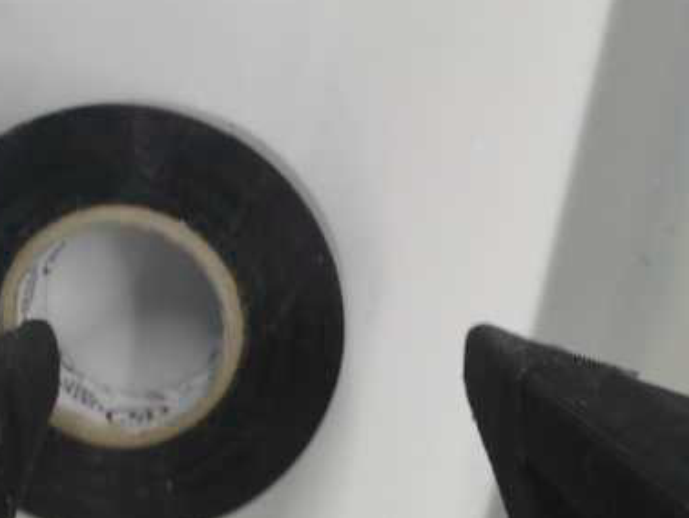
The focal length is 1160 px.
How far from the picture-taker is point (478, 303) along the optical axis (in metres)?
0.194

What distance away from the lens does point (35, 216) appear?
0.171 m

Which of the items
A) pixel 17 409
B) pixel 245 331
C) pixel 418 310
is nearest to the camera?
pixel 17 409

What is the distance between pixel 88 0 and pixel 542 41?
0.073m

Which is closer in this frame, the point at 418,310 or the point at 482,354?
the point at 482,354

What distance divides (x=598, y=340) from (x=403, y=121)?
48mm

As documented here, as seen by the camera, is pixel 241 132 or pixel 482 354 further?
pixel 241 132

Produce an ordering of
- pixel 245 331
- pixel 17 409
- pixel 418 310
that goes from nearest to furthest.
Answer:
pixel 17 409
pixel 245 331
pixel 418 310

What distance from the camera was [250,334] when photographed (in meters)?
0.173

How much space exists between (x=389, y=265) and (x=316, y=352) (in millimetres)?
26

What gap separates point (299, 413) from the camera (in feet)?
0.575

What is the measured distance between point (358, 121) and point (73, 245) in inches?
1.97

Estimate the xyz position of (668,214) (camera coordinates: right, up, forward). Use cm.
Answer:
(5.2, 0.7, 19.1)

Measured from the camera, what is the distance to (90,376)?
18.5cm

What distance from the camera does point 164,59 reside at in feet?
0.616

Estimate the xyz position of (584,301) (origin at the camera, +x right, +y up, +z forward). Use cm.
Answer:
(3.9, -0.7, 19.5)

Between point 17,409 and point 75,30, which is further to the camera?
point 75,30

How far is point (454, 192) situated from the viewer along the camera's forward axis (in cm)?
19.2

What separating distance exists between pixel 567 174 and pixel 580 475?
0.077 metres

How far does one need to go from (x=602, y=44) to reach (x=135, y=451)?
0.097m

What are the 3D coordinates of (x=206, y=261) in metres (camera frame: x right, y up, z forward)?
(-0.020, 0.000, 0.172)

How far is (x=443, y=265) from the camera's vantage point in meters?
0.193

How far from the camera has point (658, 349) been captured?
7.49 inches
